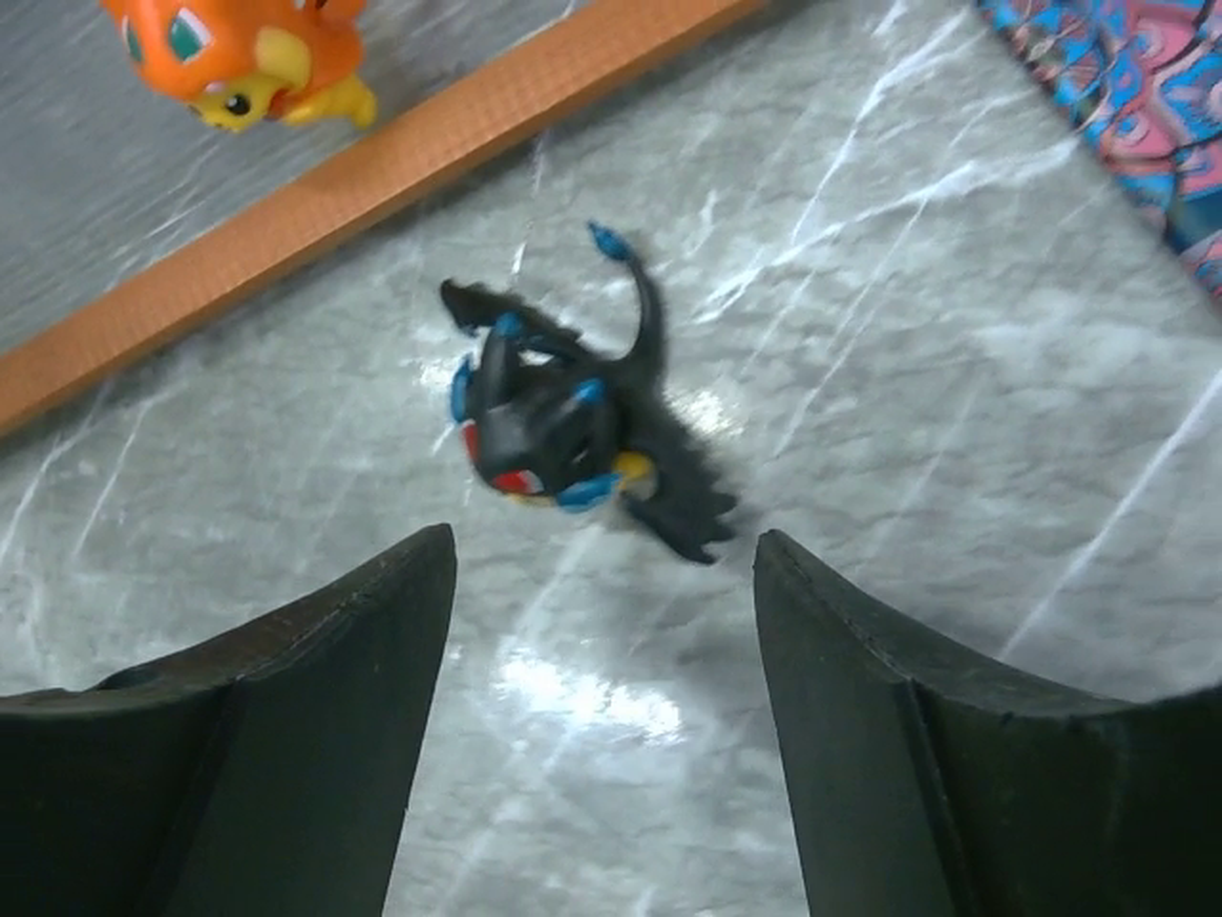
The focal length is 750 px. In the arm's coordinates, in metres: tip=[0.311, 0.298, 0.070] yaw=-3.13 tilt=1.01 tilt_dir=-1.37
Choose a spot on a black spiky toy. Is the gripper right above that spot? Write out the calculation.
Black spiky toy: pixel (564, 430)
Where the gripper would land: (648, 545)
Offset right in the picture: about -0.009 m
Offset up in the picture: about 0.024 m
Picture right, in the arm's axes = (cos(yaw), sin(yaw)) = (cos(-3.13), sin(-3.13)) = (-1.000, -0.012)
Picture up, in the arm's axes = (-sin(yaw), cos(yaw)) = (0.012, -1.000)
Move = offset right * picture right + offset up * picture up = -0.009 * (-1.000, -0.012) + 0.024 * (0.012, -1.000) = (0.009, -0.024) m
New position = tip + move = (0.311, 0.298) + (0.009, -0.024) = (0.320, 0.274) m
Length of the move = sqrt(0.009^2 + (-0.024)^2) = 0.026 m
Lined up (within 0.02 m)? 0.026 >= 0.02, so no
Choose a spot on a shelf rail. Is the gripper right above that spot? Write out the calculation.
Shelf rail: pixel (384, 161)
Where the gripper would land: (648, 545)
Offset right in the picture: about -0.074 m
Offset up in the picture: about 0.106 m
Picture right, in the arm's axes = (cos(yaw), sin(yaw)) = (cos(-3.13), sin(-3.13)) = (-1.000, -0.012)
Picture up, in the arm's axes = (-sin(yaw), cos(yaw)) = (0.012, -1.000)
Move = offset right * picture right + offset up * picture up = -0.074 * (-1.000, -0.012) + 0.106 * (0.012, -1.000) = (0.075, -0.105) m
New position = tip + move = (0.311, 0.298) + (0.075, -0.105) = (0.386, 0.193) m
Length of the move = sqrt(0.075^2 + (-0.105)^2) = 0.129 m
Lined up (within 0.02 m)? 0.129 >= 0.02, so no
